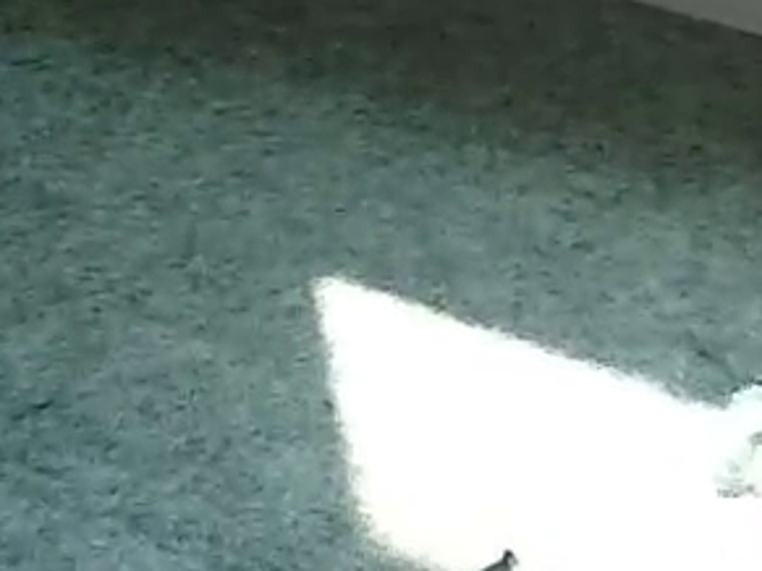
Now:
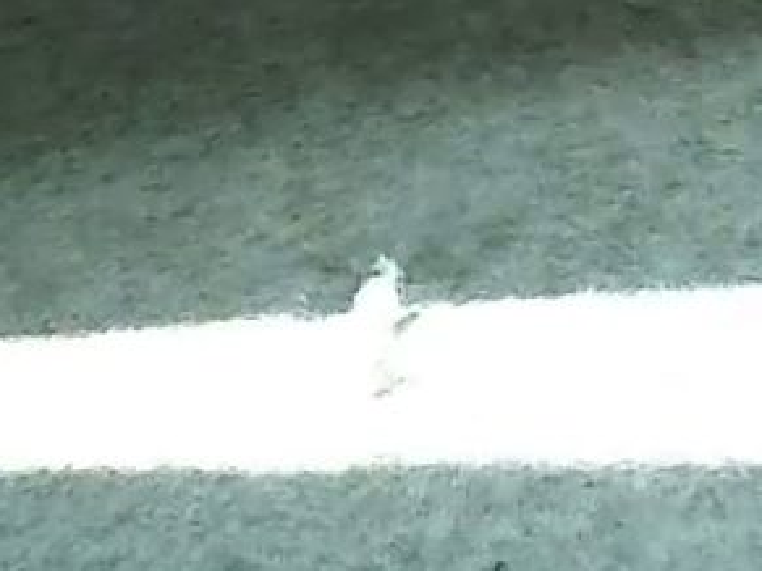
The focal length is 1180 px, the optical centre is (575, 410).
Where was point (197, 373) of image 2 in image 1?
[563, 401]
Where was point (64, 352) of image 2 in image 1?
[449, 331]
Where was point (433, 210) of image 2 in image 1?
out of view
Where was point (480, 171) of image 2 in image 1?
out of view
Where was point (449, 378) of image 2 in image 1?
out of view
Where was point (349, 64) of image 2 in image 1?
out of view
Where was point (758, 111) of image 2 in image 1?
out of view
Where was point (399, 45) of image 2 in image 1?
out of view
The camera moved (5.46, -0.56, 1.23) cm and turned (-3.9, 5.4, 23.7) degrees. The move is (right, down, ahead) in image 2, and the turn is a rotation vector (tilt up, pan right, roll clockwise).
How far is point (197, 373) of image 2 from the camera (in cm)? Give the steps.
Match in image 1: (563, 401)
Lens distortion: small
With the camera's turn undone = (563, 401) rotated by (3.9, -5.4, -23.7) degrees = (435, 351)
Shift in x = 435 - 197 = 238 px
Pixels from centre = 435 - 575 = -140 px
Depth = (focal length × move right - pixels from centre × move ahead) / shift = (1180 × 5.46 - (-140) × 1.23) / 238 = (6442.8 - (-172.2)) / 238 = 6615 / 238 = 27.8 cm
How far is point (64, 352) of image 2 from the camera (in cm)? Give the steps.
Match in image 1: (449, 331)
Lens distortion: small
With the camera's turn undone = (449, 331) rotated by (3.9, -5.4, -23.7) degrees = (299, 332)
Shift in x = 299 - 64 = 235 px
Pixels from centre = 299 - 575 = -276 px
Depth = (focal length × move right - pixels from centre × move ahead) / shift = (1180 × 5.46 - (-276) × 1.23) / 235 = (6442.8 - (-339.48)) / 235 = 6782.28 / 235 = 28.9 cm
